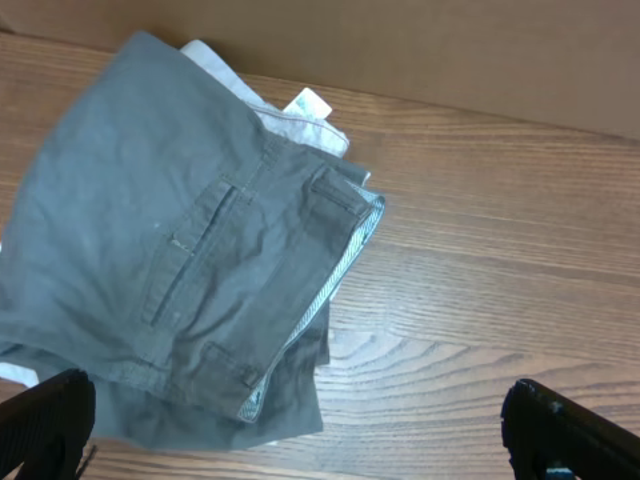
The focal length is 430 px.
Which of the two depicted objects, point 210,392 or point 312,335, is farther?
point 312,335

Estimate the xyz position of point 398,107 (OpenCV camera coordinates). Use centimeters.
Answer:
(8.4, -14.4, 47.3)

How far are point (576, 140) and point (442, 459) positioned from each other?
373 mm

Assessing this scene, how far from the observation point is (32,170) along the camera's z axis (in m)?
0.30

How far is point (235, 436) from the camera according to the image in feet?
1.04

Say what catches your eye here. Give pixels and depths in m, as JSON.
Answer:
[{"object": "shorts", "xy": [168, 240], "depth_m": 0.330}]

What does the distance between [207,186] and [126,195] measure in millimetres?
61

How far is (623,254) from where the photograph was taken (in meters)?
0.47

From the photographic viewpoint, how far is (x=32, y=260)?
0.29 metres

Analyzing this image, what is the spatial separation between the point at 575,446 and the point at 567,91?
1.442ft

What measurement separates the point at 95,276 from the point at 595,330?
466 millimetres

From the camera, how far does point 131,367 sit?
0.32m

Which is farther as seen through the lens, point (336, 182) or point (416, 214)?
point (416, 214)

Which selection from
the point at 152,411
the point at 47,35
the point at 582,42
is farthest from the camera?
the point at 47,35

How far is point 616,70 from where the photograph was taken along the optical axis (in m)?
0.39

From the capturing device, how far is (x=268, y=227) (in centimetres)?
33.2

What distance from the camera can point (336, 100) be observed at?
46.3 cm

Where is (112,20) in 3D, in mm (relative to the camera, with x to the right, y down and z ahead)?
(-192, -203, 391)
